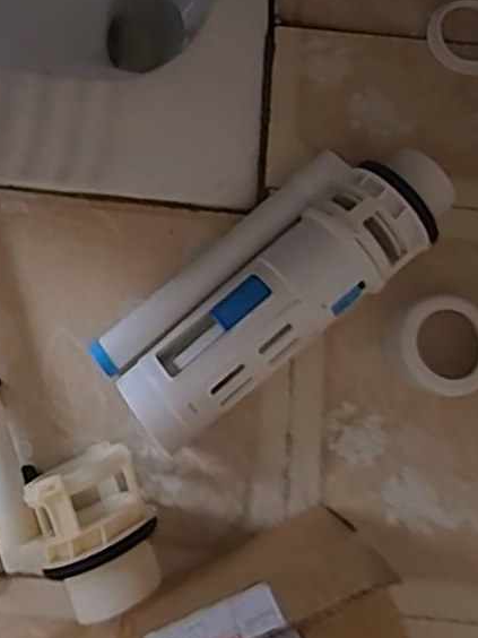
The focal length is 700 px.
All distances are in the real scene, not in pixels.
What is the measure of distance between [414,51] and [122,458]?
0.42 m

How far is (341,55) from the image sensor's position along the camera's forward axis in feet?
1.95

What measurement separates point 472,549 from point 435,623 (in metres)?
0.06

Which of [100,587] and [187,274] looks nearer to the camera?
[100,587]

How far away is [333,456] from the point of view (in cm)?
57.6

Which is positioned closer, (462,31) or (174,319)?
(174,319)

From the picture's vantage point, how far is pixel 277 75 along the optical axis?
587mm

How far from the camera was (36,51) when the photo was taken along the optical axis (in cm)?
71.3

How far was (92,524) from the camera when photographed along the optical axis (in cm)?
48.3

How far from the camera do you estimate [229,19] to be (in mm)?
590

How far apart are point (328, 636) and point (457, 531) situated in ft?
0.64

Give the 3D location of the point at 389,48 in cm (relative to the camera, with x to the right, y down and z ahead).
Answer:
(13.4, -24.0, 60.1)

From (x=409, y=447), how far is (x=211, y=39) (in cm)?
36.6

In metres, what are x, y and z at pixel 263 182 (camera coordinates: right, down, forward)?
(0.020, -0.115, 0.583)

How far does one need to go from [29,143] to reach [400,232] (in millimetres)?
303

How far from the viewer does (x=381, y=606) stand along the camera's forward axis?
1.480 feet

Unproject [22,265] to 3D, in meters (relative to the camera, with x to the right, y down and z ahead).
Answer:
(-0.174, -0.044, 0.553)

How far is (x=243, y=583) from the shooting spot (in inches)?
18.17

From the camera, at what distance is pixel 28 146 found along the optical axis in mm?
558

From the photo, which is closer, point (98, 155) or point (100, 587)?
point (100, 587)

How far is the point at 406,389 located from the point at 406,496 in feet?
0.25
